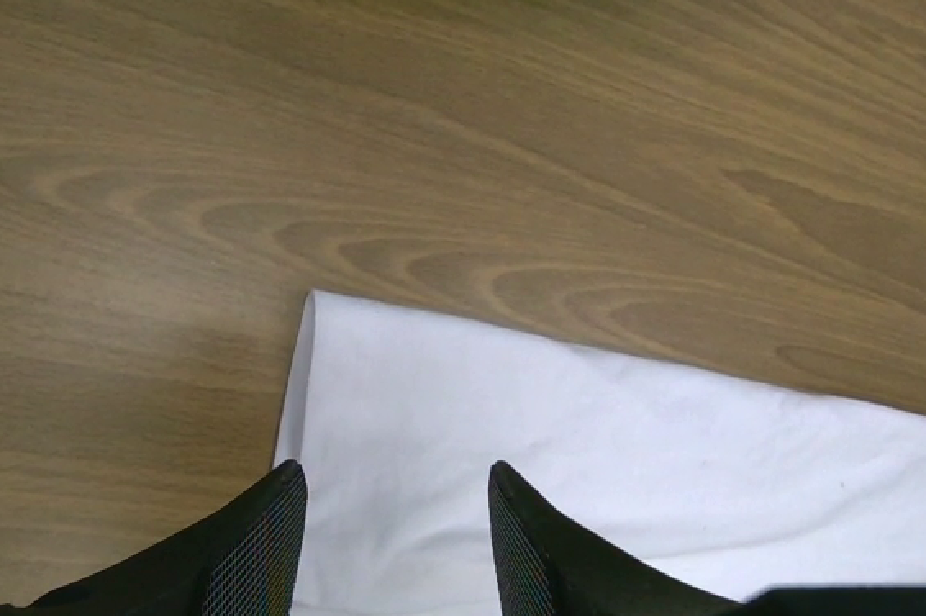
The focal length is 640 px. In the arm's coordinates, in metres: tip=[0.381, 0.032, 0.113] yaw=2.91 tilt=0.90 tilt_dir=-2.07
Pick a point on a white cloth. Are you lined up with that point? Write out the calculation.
White cloth: pixel (746, 485)
Spot straight below the gripper: (322, 441)
Gap right in the image ≈ 0.196 m
Gap up in the image ≈ -0.026 m
Image right, in the arm's axes = (cos(yaw), sin(yaw)) = (cos(2.91), sin(2.91)) = (-0.973, 0.230)
Image up, in the arm's axes = (-sin(yaw), cos(yaw)) = (-0.230, -0.973)
Move = gap right × image right + gap up × image up = 0.196 × (-0.973, 0.230) + (-0.026) × (-0.230, -0.973) = (-0.185, 0.070) m
Target = tip + move = (0.381, 0.032) + (-0.185, 0.070) = (0.196, 0.102) m
Length of the move = √((-0.185)² + 0.070²) = 0.198 m
Lined up (within 0.02 m)? 0.198 ≥ 0.02, so no
